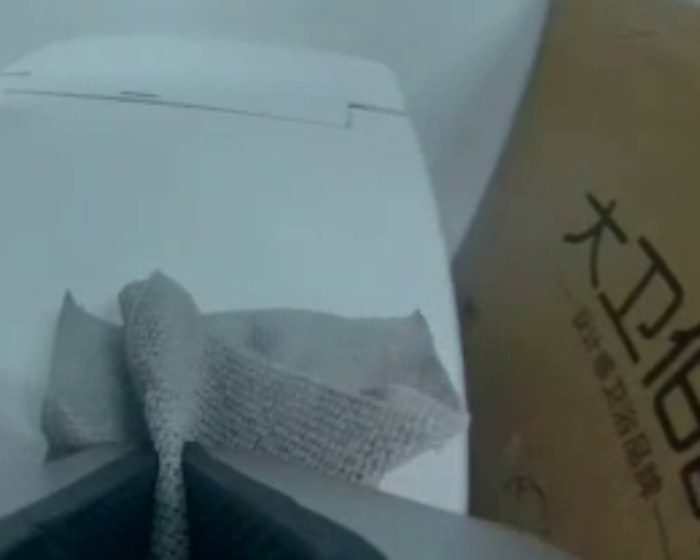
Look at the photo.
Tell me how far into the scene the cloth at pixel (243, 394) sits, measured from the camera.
123mm

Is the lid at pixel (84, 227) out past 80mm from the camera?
Yes

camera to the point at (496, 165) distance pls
677mm

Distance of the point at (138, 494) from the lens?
84mm

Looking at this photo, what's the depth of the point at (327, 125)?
298mm

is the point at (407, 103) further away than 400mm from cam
Yes

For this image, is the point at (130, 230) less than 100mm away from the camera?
No

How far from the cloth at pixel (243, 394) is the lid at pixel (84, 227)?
121mm

